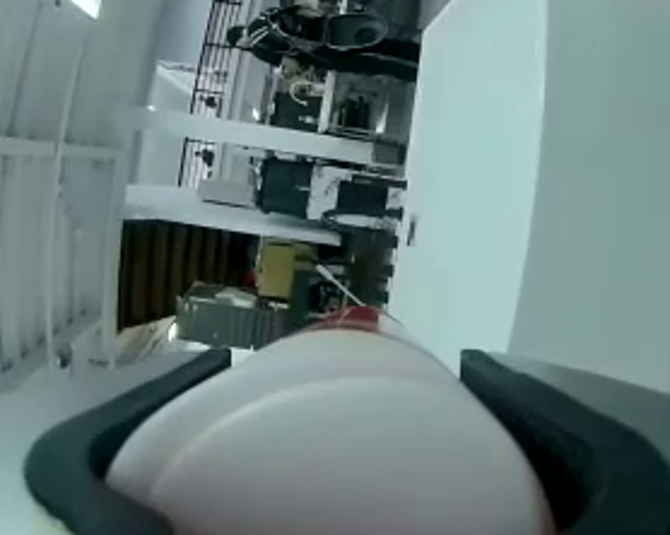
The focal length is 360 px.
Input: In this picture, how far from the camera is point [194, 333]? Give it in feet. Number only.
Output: 12.6
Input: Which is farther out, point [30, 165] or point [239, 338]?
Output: point [239, 338]
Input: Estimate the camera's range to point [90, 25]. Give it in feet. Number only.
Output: 7.2
